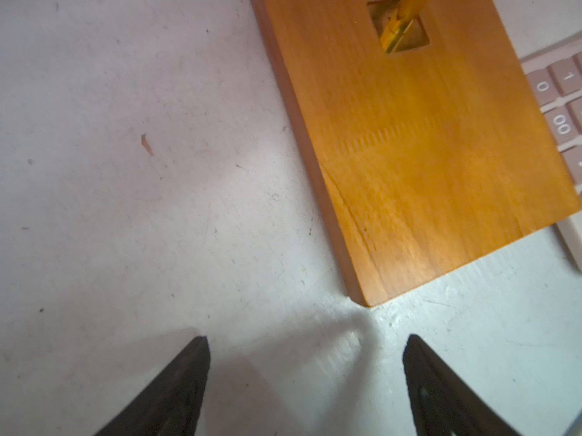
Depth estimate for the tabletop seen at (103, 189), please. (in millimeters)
105 millimeters
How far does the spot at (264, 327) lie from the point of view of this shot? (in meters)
0.105 meters
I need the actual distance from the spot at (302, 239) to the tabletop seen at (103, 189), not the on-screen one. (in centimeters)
8.6 centimeters
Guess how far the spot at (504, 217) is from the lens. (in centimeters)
10.4 centimeters
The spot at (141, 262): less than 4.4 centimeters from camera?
No
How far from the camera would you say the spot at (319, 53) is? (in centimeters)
10.7 centimeters
